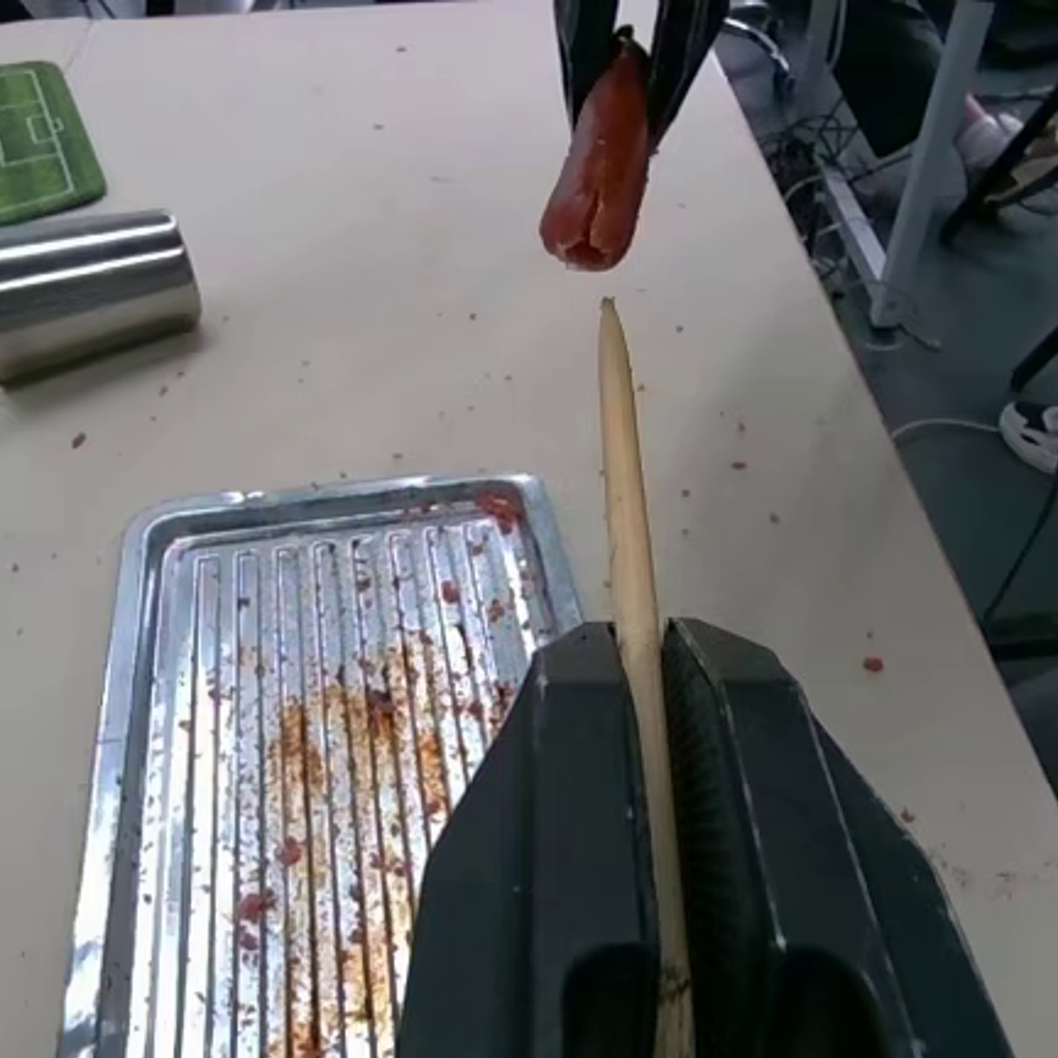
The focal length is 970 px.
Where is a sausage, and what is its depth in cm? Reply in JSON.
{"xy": [591, 209], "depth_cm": 15.5}
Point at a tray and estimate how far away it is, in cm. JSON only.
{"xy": [319, 647], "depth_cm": 28.1}
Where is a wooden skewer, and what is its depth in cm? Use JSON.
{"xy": [635, 611], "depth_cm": 9.9}
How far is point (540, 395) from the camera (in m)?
0.365
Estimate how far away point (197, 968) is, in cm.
21.8
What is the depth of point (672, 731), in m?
0.086
